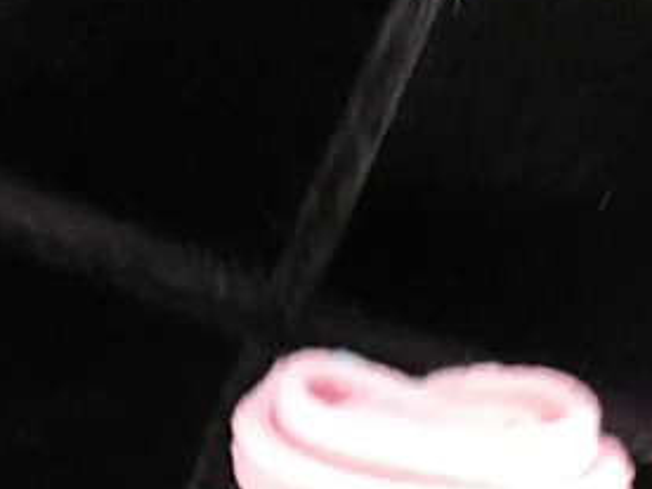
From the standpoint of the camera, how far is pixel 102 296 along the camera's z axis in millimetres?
159

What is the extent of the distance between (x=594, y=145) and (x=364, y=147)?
0.071m

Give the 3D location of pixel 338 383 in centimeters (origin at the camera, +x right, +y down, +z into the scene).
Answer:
(0.1, 1.7, 9.6)

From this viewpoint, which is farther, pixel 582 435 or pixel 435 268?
pixel 435 268

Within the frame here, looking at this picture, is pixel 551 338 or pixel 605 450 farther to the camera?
pixel 551 338

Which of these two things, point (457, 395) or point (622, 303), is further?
point (622, 303)

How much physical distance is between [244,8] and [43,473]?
103 millimetres

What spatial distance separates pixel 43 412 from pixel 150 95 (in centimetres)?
6.8

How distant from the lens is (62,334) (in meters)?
0.159

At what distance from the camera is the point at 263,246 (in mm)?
156

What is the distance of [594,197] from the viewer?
0.513 feet

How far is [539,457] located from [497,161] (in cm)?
8.0

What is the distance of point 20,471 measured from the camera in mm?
160

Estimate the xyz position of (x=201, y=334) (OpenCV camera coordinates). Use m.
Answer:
(-0.024, 0.017, 0.158)

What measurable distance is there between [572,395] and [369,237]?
2.74 inches

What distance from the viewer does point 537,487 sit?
8.6cm

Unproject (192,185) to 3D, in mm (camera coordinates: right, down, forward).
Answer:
(-26, -12, 156)

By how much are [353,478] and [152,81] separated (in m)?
0.096

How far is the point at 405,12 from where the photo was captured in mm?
103

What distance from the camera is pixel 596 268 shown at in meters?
0.157

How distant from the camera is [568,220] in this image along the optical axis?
156 mm
